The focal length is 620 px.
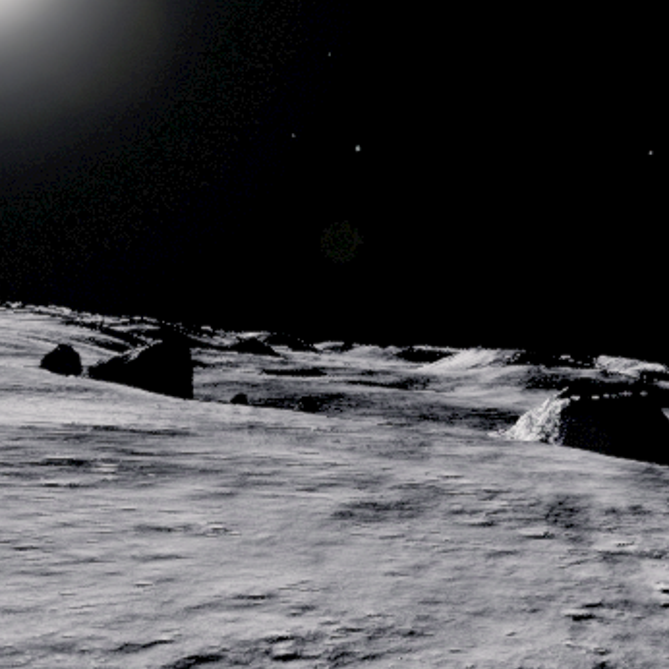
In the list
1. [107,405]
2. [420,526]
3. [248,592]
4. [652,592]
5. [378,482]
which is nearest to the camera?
[248,592]

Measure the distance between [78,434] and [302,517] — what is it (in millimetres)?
16697

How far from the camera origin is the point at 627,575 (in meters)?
16.2

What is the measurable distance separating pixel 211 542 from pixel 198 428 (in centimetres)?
2190

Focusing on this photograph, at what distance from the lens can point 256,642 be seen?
36.6 feet

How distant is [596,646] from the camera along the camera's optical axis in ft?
37.5

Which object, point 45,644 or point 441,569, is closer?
point 45,644

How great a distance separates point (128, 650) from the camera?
35.3 feet

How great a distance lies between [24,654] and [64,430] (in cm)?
2451

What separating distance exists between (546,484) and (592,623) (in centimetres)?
1751

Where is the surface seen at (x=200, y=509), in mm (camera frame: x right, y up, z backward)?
(-3951, -5562, -20520)

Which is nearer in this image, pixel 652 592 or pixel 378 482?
pixel 652 592

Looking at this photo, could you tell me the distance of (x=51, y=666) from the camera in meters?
10.2

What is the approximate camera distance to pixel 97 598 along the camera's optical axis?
1295cm

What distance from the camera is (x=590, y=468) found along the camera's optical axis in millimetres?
34971

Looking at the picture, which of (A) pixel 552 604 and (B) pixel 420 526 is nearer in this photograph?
(A) pixel 552 604

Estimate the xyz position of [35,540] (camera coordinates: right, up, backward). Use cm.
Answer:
(-690, -500, -1644)

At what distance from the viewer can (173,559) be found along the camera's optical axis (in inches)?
611

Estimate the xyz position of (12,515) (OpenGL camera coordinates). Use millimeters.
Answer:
(-8353, -4928, -18546)

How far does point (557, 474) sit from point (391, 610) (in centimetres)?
2238

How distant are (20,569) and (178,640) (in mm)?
5024

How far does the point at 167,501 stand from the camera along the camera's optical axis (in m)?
21.2

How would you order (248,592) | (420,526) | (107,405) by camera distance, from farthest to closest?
(107,405)
(420,526)
(248,592)
